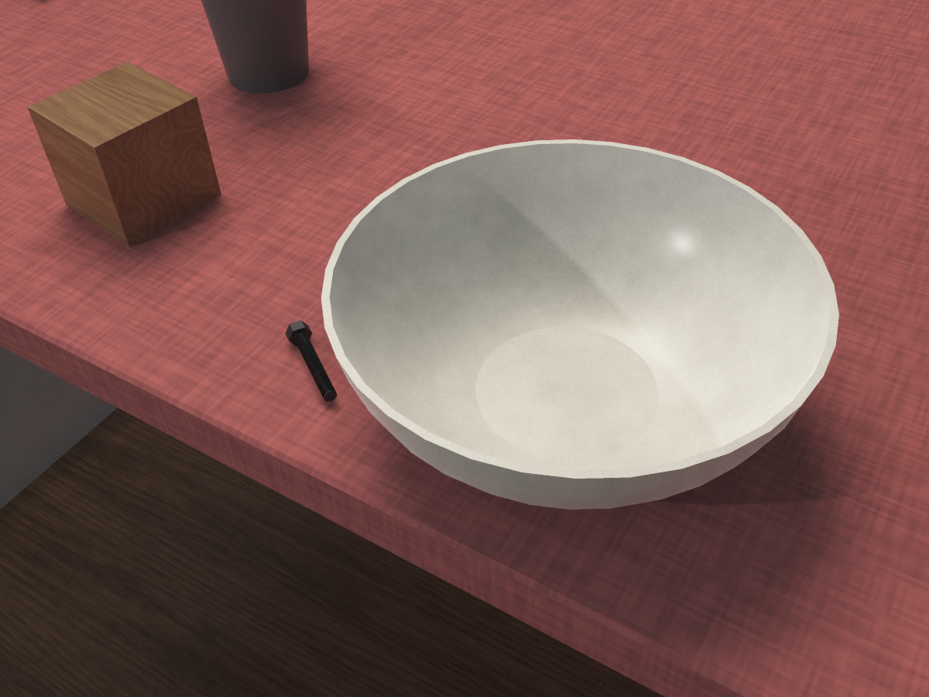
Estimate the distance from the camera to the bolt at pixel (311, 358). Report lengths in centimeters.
roughly 39.7 cm
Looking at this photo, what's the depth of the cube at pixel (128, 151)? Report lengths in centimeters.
roughly 44.0 cm
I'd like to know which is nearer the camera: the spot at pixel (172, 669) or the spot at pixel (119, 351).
the spot at pixel (119, 351)
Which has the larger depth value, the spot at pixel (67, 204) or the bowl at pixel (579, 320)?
the spot at pixel (67, 204)
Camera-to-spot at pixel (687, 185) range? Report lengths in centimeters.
roughly 39.7 cm
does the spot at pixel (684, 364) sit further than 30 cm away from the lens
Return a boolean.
true
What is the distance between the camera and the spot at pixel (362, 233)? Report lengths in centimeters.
roughly 37.3 cm
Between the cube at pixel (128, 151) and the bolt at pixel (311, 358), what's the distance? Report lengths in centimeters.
roughly 14.1 cm
